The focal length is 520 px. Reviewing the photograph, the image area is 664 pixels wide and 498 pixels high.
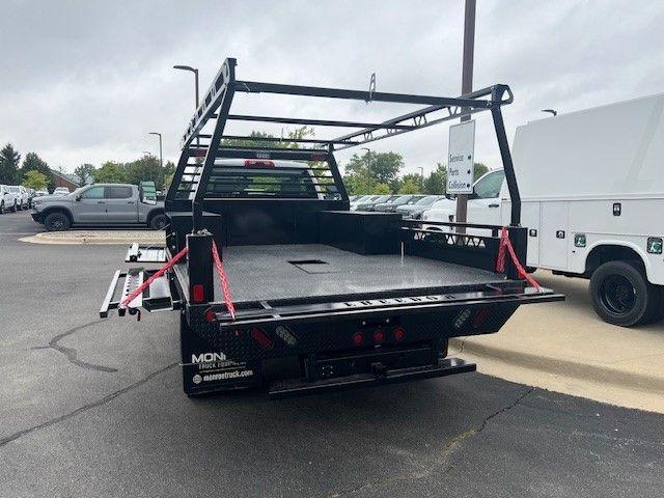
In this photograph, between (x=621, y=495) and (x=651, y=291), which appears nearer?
(x=621, y=495)

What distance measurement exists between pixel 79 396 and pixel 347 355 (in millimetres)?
2278

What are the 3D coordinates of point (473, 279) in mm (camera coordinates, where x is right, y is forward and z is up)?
(1042, 3793, -225)

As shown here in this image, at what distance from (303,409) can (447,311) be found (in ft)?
4.70

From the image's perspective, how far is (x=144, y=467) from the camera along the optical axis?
305 centimetres

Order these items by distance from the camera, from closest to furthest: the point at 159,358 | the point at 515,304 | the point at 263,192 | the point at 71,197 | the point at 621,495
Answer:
the point at 621,495
the point at 515,304
the point at 159,358
the point at 263,192
the point at 71,197

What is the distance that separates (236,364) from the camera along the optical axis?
3742 millimetres

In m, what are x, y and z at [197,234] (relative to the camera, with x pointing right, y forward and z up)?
(-0.76, 2.91, 0.08)

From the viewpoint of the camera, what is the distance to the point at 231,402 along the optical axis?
13.1 feet

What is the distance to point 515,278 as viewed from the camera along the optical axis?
3.81 m

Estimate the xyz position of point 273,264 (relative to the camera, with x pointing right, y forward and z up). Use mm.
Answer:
(-520, 4570, -133)

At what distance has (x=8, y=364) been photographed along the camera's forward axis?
15.8 ft

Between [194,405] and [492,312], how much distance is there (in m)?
2.31

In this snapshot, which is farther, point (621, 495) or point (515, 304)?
point (515, 304)

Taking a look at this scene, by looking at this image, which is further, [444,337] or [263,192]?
[263,192]

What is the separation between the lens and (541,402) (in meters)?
4.10

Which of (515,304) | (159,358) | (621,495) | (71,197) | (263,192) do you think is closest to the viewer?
(621,495)

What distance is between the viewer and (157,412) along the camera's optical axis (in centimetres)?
380

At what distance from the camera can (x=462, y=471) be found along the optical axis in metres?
3.04

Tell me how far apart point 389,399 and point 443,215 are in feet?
20.8

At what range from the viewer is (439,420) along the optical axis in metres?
3.74

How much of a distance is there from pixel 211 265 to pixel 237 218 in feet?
10.5

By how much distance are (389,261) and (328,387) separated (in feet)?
5.96
